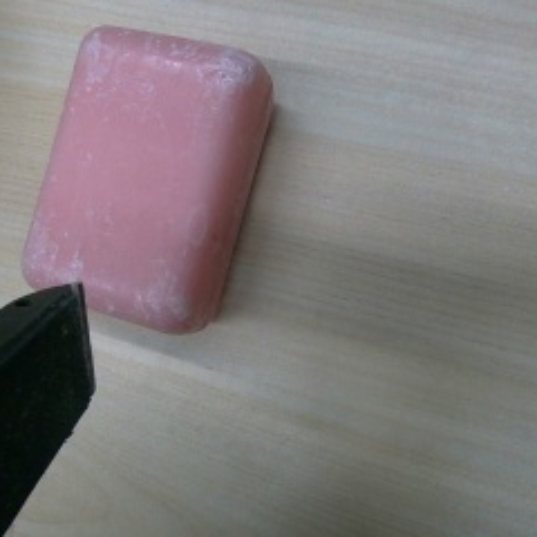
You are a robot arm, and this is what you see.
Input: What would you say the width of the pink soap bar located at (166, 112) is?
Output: Approximately 5.5 cm.
